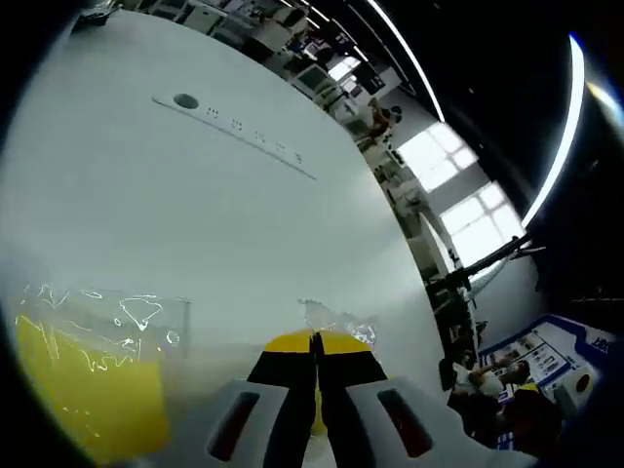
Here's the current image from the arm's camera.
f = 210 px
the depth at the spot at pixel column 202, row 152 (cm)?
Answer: 18.5
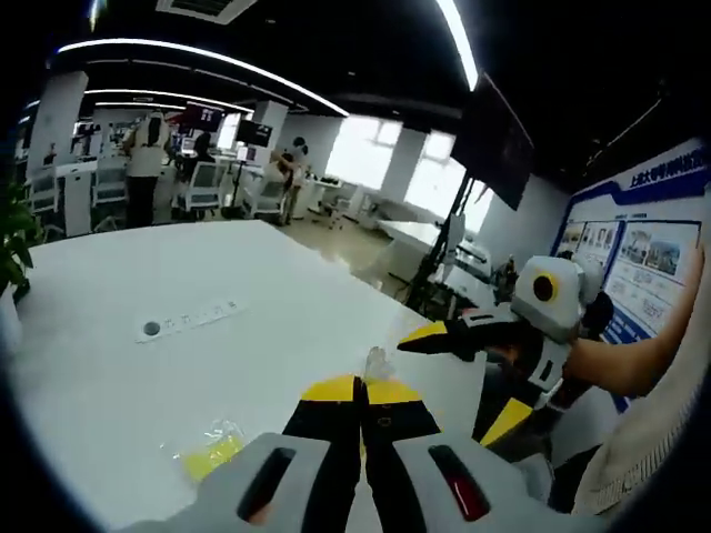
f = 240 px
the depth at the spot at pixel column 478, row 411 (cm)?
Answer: 42.0
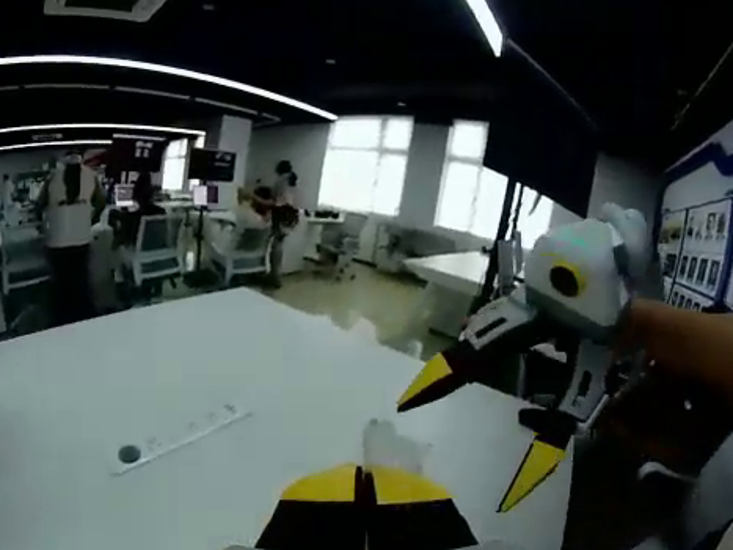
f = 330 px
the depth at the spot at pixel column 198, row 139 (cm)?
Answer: 613.2
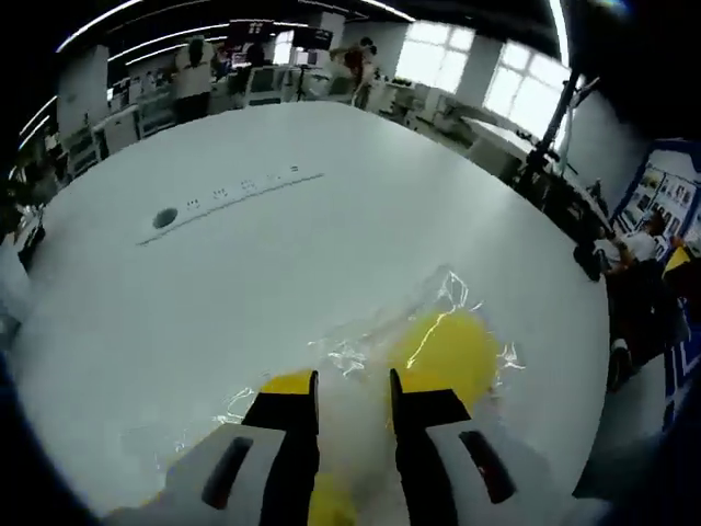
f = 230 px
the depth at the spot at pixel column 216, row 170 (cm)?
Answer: 31.6
